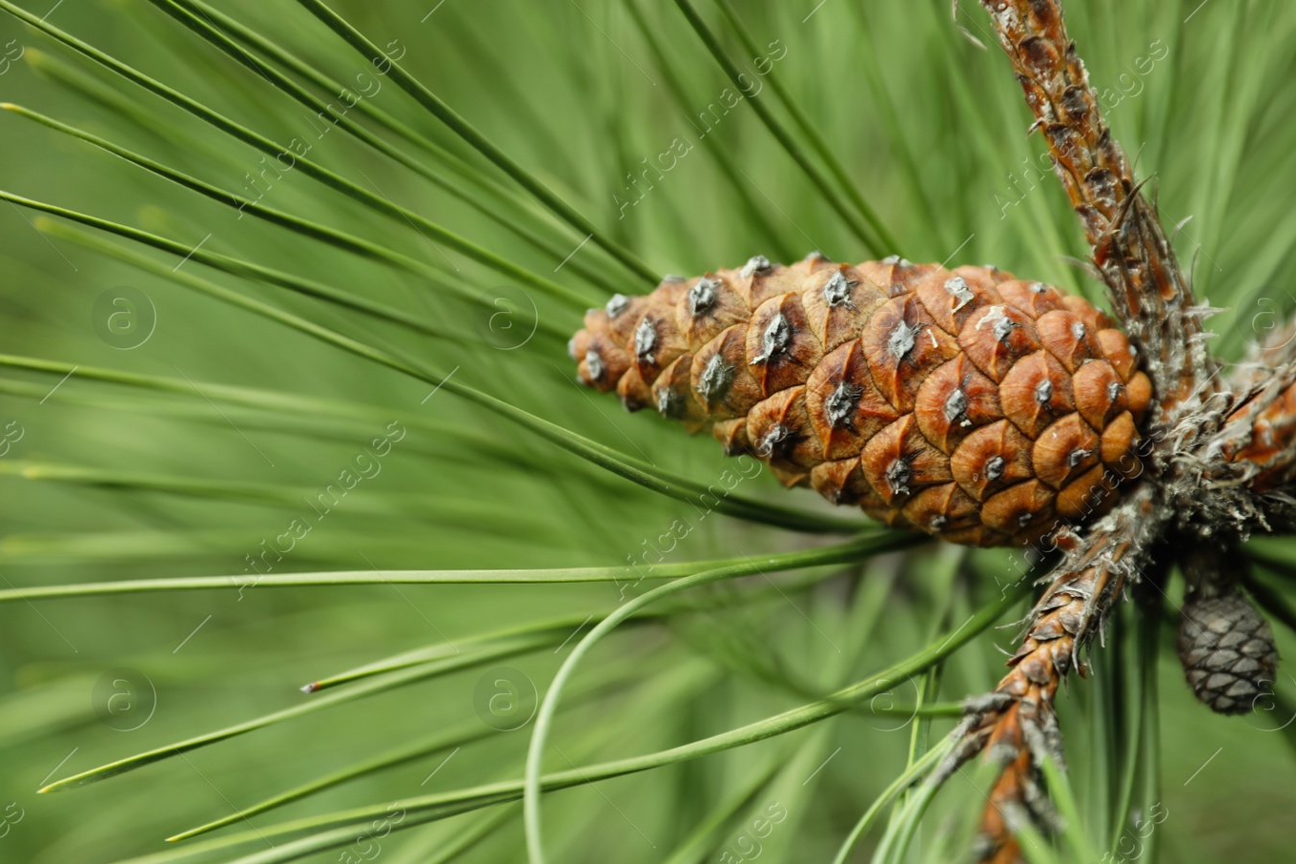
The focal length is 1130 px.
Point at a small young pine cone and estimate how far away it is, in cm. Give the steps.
Position in the image: (891, 388)
Opposite edges: (579, 333), (1138, 434)
Size in the image = √((1138 − 579)² + (434 − 333)²) = 568 px
True size ≈ 6.4 cm
Distance = focal length × true size / size in the image = 1130 × 6.4 / 568 = 12.7 cm
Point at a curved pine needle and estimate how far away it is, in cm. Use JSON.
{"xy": [502, 792], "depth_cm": 11.6}
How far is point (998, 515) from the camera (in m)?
0.127
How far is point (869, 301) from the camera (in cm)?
12.7
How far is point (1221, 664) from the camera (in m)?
0.130
